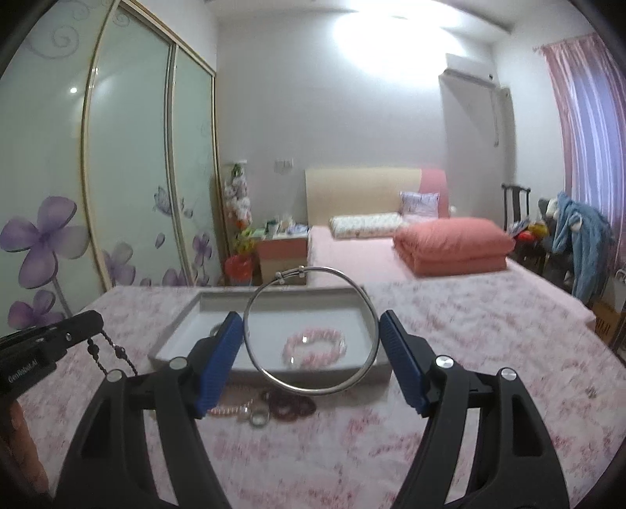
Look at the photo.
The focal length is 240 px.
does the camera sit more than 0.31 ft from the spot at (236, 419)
yes
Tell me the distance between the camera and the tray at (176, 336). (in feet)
1.1
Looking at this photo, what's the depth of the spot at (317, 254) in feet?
5.3
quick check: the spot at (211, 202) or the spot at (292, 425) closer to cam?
spot at (292, 425)
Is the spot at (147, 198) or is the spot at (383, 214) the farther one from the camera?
spot at (383, 214)
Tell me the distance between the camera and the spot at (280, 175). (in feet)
7.3
